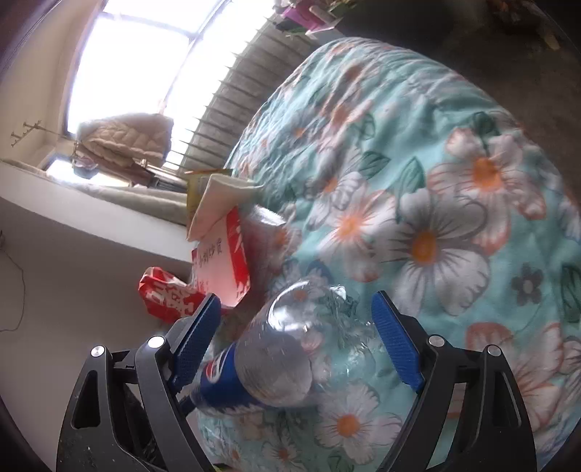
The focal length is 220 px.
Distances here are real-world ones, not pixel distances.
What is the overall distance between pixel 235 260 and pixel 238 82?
2166mm

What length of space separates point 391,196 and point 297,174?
0.12 metres

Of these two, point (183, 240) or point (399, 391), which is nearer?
point (399, 391)

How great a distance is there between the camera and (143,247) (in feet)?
3.67

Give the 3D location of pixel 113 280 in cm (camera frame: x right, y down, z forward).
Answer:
(-122.2, 27.6, 110.7)

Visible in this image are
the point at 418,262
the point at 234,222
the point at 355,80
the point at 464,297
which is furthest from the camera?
the point at 234,222

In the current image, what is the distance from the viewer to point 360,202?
0.474ft

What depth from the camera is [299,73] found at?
0.29m

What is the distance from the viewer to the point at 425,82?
113 mm

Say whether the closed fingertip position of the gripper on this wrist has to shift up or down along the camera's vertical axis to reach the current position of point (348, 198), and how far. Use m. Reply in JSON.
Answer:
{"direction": "up", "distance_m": 0.065}

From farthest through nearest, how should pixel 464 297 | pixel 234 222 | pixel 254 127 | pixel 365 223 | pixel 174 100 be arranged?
pixel 174 100 → pixel 254 127 → pixel 234 222 → pixel 365 223 → pixel 464 297

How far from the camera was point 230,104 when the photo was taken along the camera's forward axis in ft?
6.10

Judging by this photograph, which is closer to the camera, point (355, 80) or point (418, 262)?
point (418, 262)

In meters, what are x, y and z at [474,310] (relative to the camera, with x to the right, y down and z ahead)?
(0.081, 0.033, 0.075)

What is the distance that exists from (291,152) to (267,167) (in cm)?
4.7

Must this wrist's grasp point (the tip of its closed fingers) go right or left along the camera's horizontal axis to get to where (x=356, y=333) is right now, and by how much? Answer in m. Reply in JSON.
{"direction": "right", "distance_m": 0.036}

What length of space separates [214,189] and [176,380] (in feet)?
0.71

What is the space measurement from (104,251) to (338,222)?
4.788ft

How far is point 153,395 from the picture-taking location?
0.146 feet

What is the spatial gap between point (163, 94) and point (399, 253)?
243.0cm

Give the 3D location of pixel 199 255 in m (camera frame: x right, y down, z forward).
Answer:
(-0.143, 0.023, 0.308)

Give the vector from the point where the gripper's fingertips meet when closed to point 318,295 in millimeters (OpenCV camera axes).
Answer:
(14, 3, 27)

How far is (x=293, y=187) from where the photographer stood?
224 millimetres

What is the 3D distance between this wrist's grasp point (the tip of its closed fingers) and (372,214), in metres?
0.07

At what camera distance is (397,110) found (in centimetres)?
12.8

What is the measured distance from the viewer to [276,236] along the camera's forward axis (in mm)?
234

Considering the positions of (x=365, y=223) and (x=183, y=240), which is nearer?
(x=365, y=223)
